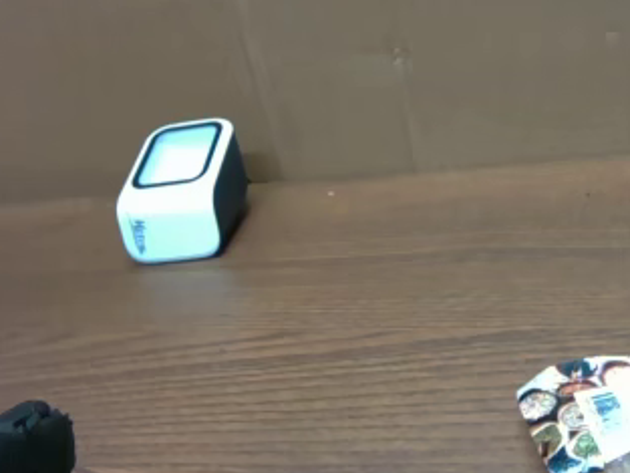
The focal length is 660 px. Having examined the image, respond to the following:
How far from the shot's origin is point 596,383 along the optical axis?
0.302 meters

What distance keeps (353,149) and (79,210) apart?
324mm

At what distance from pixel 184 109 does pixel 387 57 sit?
23.7 cm

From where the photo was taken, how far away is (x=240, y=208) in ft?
2.091

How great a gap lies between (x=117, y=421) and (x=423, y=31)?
0.406 m

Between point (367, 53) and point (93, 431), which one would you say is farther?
point (367, 53)

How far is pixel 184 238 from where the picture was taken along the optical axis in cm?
58.8

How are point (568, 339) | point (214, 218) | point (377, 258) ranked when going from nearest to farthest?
1. point (568, 339)
2. point (377, 258)
3. point (214, 218)

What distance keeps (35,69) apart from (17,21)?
0.054 meters

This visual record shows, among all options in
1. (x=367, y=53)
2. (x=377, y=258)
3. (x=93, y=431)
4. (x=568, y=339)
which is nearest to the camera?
(x=568, y=339)

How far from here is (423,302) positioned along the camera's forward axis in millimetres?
449

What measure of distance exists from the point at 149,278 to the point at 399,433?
306 millimetres

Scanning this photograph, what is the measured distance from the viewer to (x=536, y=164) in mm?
602

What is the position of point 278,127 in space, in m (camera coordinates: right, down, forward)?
(-0.036, -0.114, 0.689)

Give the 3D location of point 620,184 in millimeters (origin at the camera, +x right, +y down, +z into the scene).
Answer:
(261, -44, 525)

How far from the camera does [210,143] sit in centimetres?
61.4

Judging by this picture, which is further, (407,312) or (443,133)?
(443,133)

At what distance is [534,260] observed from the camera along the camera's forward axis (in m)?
0.460

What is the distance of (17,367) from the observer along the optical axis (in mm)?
505

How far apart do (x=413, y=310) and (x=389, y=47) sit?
280mm

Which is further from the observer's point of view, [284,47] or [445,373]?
[284,47]

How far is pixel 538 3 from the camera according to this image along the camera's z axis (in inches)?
21.20

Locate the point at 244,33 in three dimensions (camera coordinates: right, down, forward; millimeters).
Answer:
(-68, -201, 649)
